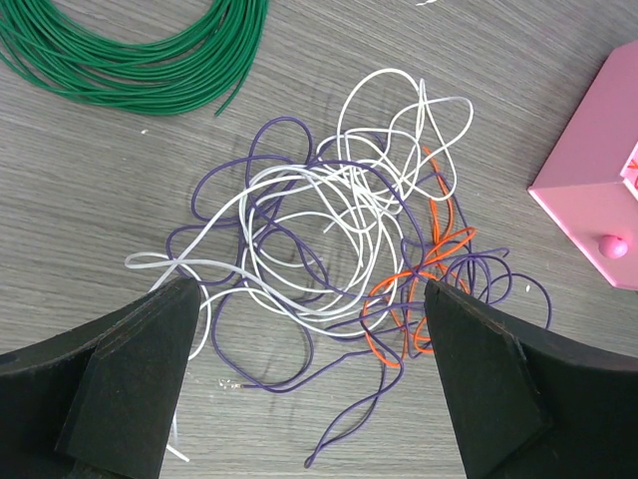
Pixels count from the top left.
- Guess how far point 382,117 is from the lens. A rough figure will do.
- Point 382,117 sits about 270 millimeters away.
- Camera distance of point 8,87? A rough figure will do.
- 191 millimeters, roughly.
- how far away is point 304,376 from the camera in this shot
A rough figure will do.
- The camera is 256 millimeters from point 304,376.
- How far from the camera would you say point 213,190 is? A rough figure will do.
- I'd say 230 millimeters.
